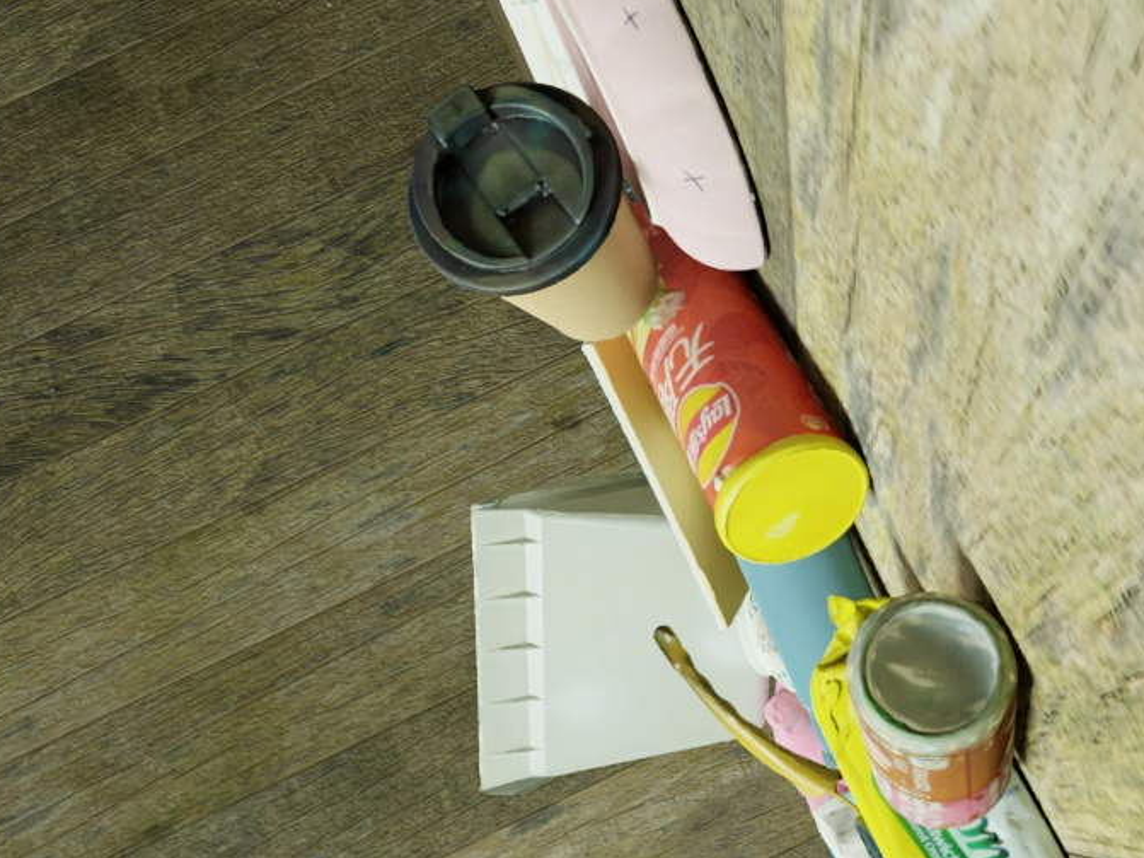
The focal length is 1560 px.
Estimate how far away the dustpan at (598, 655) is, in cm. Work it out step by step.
Edges: (615, 479), (615, 765)
Physical span parallel to the image plane ~ 20.8 cm
Span in the image = 765 - 479 = 286 px
Distance from the camera = focal length * physical span / span in the image = 1560 * 20.8 / 286 = 113.5 cm
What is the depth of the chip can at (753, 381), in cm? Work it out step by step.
Edges: (646, 228), (842, 537)
Physical span parallel to the image plane ~ 17.7 cm
Span in the image = sqrt((842 - 646)**2 + (537 - 228)**2) = 366 px
Distance from the camera = focal length * physical span / span in the image = 1560 * 17.7 / 366 = 75.4 cm
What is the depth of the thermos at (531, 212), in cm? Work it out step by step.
Edges: (558, 88), (559, 332)
Physical span parallel to the image plane ~ 10.8 cm
Span in the image = sqrt((559 - 558)**2 + (332 - 88)**2) = 244 px
Distance from the camera = focal length * physical span / span in the image = 1560 * 10.8 / 244 = 69.0 cm
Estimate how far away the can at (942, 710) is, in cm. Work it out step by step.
Edges: (931, 592), (931, 828)
Physical span parallel to the image plane ~ 8.8 cm
Span in the image = 828 - 592 = 236 px
Distance from the camera = focal length * physical span / span in the image = 1560 * 8.8 / 236 = 58.2 cm
